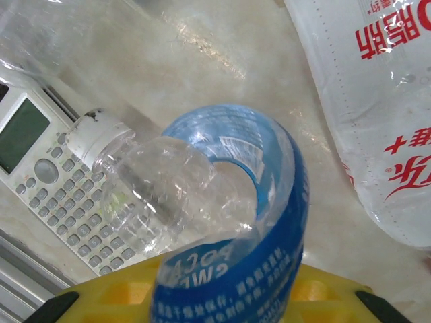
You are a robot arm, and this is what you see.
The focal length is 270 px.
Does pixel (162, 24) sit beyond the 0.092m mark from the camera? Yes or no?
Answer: yes
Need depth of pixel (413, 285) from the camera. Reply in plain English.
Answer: Around 0.177m.
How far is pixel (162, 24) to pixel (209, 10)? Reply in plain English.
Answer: That's roughly 0.029m.
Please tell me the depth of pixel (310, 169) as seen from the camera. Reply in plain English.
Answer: Estimated at 0.165m.
